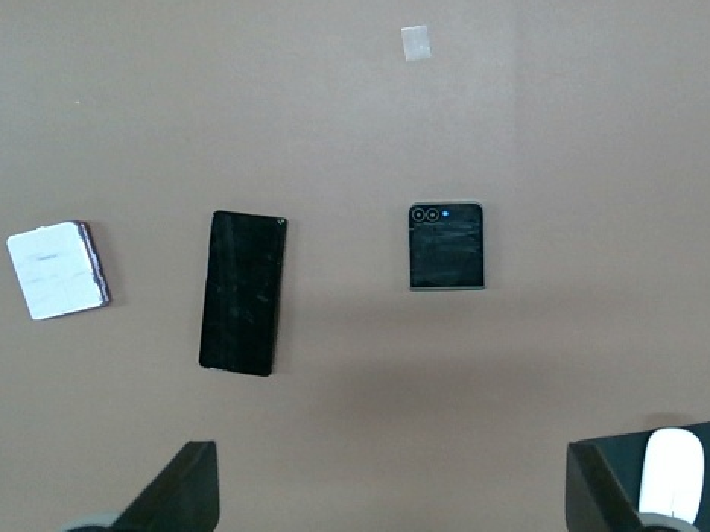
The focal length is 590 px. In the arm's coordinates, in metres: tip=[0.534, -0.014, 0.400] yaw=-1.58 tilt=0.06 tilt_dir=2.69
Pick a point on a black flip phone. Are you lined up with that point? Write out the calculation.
Black flip phone: at (444, 228)
Where the gripper would land: (431, 238)
Offset right in the picture: about 0.013 m
Offset up in the picture: about 0.009 m
Picture right, in the arm's axes = (cos(yaw), sin(yaw)) = (cos(-1.58), sin(-1.58)) = (-0.009, -1.000)
Picture up, in the arm's axes = (-sin(yaw), cos(yaw)) = (1.000, -0.009)
Move = offset right * picture right + offset up * picture up = 0.013 * (-0.009, -1.000) + 0.009 * (1.000, -0.009) = (0.009, -0.013) m
New position = tip + move = (0.534, -0.014) + (0.009, -0.013) = (0.543, -0.027) m
Distance to move = sqrt(0.009^2 + (-0.013)^2) = 0.016 m
Lined up (within 0.02 m)? 0.016 < 0.02, so yes
